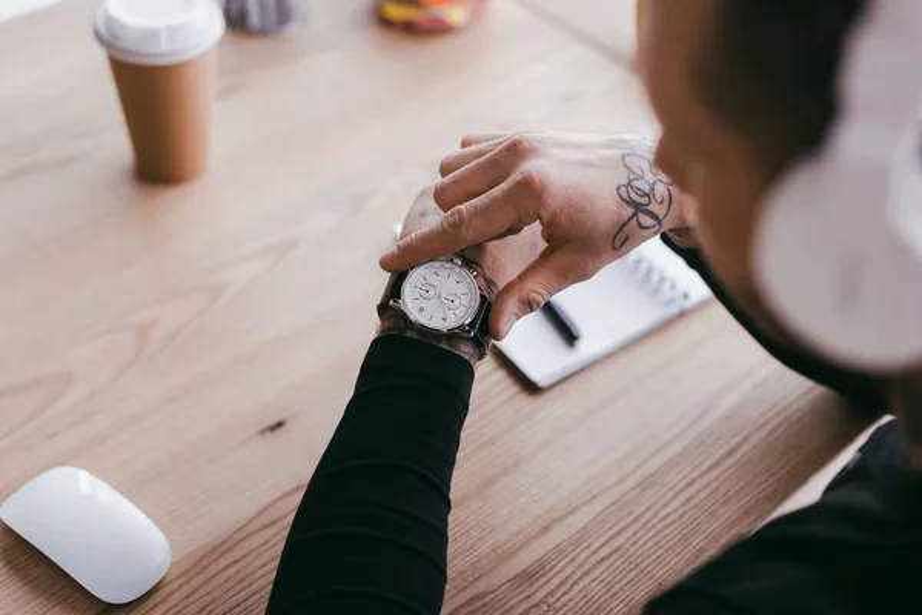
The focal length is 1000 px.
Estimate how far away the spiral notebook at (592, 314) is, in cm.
90.7
